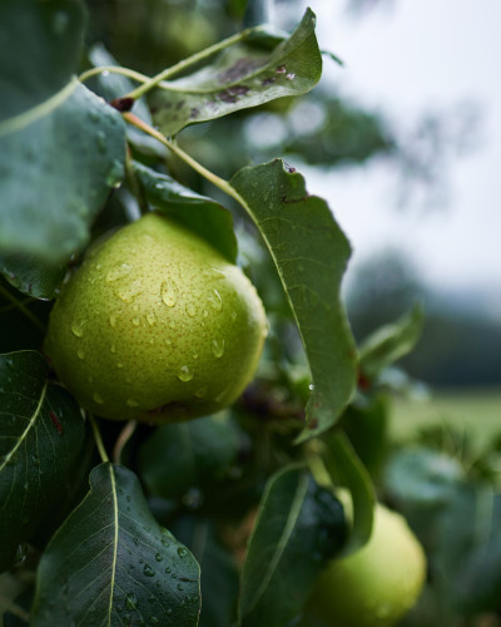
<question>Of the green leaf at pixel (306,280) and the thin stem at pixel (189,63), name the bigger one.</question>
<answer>the green leaf</answer>
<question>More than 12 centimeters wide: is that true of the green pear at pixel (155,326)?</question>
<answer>no</answer>
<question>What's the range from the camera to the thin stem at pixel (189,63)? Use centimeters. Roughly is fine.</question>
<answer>around 28 centimeters</answer>
